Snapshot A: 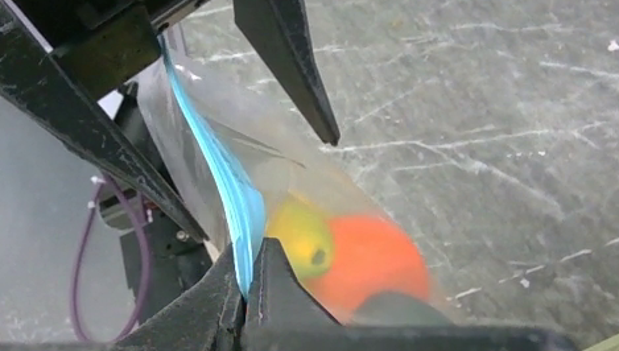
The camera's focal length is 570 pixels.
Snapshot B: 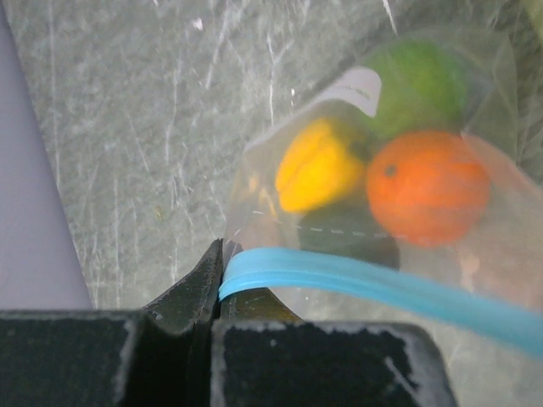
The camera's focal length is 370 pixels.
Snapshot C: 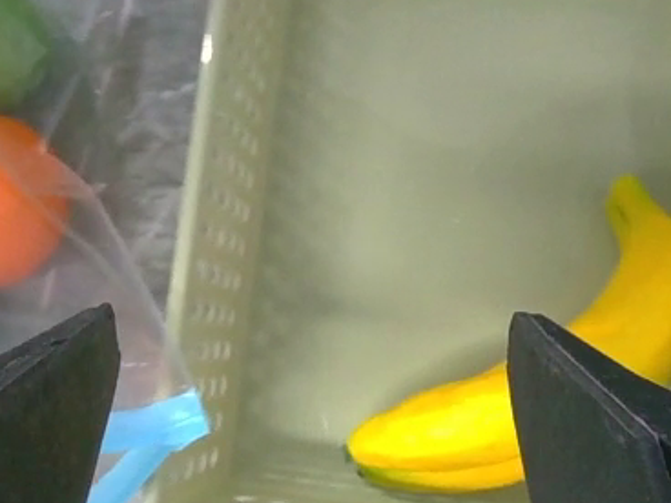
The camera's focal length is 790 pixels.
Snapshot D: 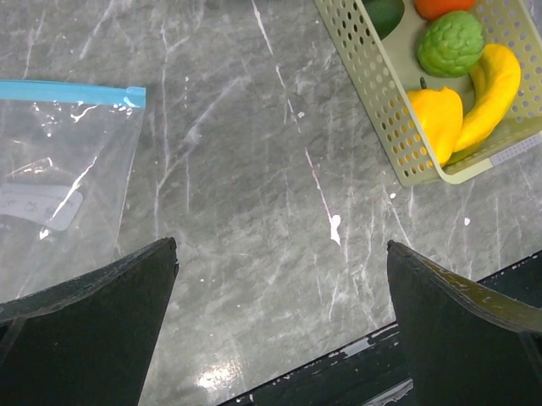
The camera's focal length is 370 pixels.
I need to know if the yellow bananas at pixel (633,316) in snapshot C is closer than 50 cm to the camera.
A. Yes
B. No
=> A
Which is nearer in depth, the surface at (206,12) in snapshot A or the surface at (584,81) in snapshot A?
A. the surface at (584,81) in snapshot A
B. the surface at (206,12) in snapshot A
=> A
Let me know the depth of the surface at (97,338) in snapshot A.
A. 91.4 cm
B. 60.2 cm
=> B
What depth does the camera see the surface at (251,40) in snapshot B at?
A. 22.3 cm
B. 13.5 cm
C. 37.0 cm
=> C
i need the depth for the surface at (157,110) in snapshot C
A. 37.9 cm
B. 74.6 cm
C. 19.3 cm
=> A
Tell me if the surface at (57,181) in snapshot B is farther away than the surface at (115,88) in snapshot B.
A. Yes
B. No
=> A
